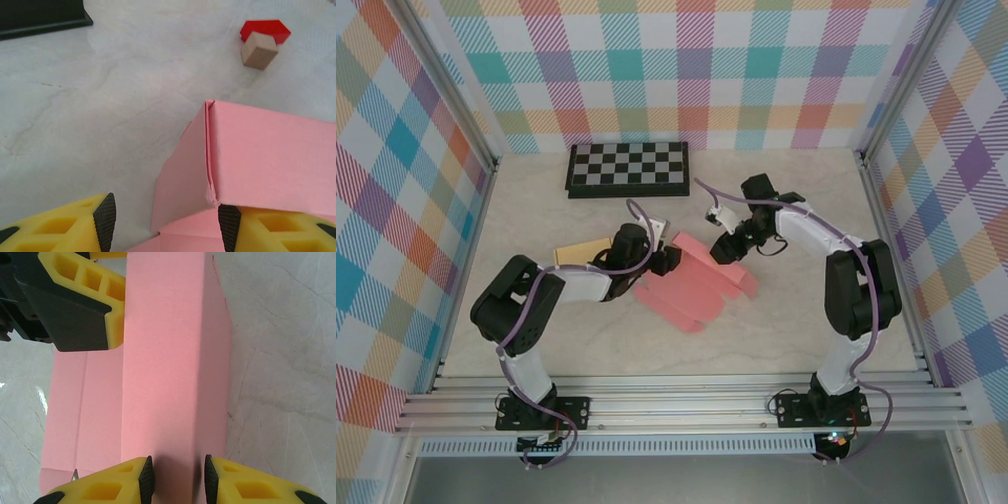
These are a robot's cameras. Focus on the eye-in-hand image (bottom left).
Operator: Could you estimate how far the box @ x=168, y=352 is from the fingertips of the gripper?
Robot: roughly 0.050 metres
